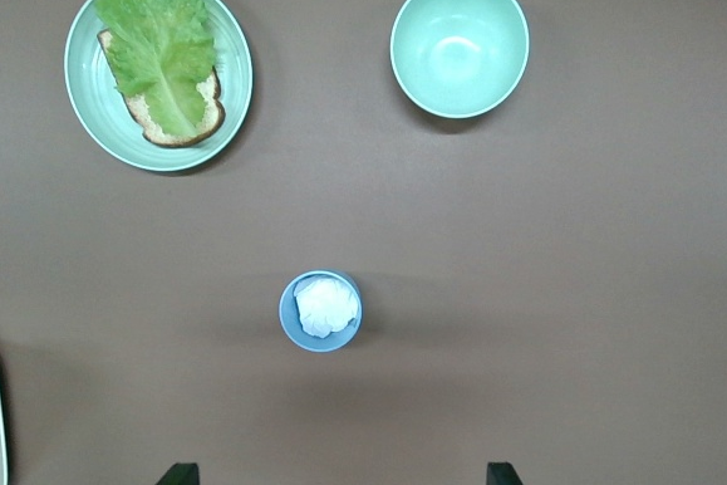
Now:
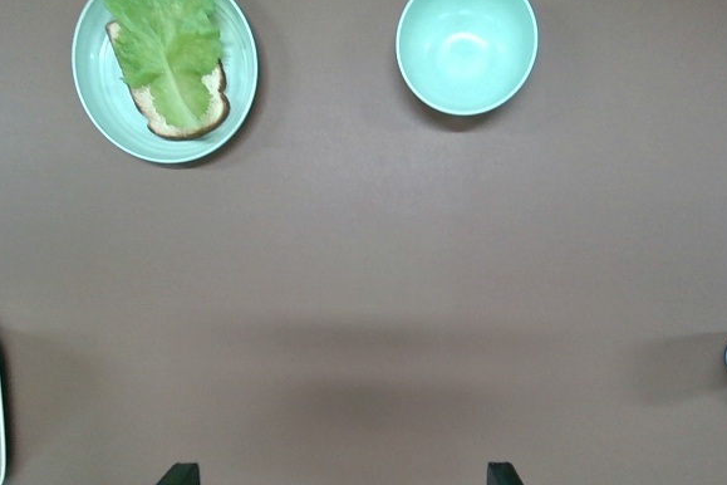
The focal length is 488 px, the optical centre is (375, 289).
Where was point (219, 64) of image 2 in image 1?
[213, 71]
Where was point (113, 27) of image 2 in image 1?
[105, 35]
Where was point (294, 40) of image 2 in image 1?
[288, 46]
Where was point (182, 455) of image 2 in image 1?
[182, 458]
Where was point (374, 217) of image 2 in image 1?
[372, 220]
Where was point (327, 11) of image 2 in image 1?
[319, 17]
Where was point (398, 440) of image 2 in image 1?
[401, 439]
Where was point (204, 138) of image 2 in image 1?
[200, 146]
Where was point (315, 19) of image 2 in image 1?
[308, 25]
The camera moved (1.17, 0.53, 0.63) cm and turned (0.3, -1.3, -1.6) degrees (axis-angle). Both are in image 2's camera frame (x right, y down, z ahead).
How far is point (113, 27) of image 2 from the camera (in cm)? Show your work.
Same point in image 1: (105, 35)
Lens distortion: small
Without the rotation = (105, 35) rotated by (-0.3, 1.3, 1.6) degrees = (127, 34)
Disparity in x = 127 − 113 = 14 px
Pixels from centre = 127 − 375 = -248 px
Depth = (focal length × move right − pixels from centre × move ahead) ÷ disparity = (488 × 1.17 − (-248) × 0.63) ÷ 14 = (570.96 − (-156.24)) ÷ 14 = 727.2 ÷ 14 = 51.9 cm
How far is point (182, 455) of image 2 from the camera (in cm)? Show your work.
Same point in image 1: (182, 458)
Lens distortion: small
Without the rotation = (182, 458) rotated by (-0.3, 1.3, 1.6) degrees = (190, 454)
Disparity in x = 190 − 182 = 8 px, too small to triangulate
Estimated depth ≈ 60.2 cm
